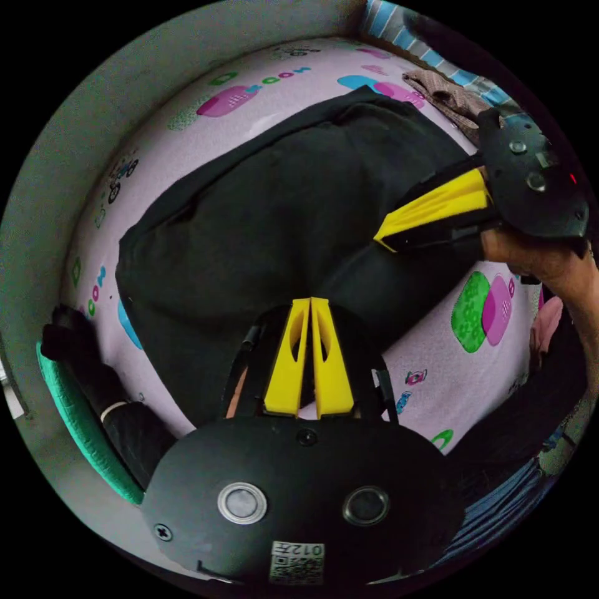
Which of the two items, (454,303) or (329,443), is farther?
(454,303)

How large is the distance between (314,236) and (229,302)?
0.118m

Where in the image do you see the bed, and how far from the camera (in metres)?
(437, 350), 0.237 metres

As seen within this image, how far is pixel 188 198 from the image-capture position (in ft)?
0.555

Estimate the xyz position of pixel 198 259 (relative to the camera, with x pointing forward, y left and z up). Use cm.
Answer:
(18.6, 12.3, 5.4)

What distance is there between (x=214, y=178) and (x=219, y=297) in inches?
5.87

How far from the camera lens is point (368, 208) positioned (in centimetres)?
17.8

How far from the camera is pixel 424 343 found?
0.236 metres

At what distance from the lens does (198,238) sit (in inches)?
7.10

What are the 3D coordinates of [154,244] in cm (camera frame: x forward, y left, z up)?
(18.2, 20.1, 8.2)

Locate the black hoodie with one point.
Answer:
[262, 205]

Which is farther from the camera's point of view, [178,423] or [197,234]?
[178,423]

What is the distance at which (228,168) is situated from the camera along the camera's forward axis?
6.52 inches

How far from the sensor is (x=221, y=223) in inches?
6.86

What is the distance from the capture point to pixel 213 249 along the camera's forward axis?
180 millimetres

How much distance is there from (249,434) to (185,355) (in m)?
0.221

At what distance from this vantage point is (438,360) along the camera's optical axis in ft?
0.782

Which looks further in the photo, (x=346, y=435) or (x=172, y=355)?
(x=172, y=355)
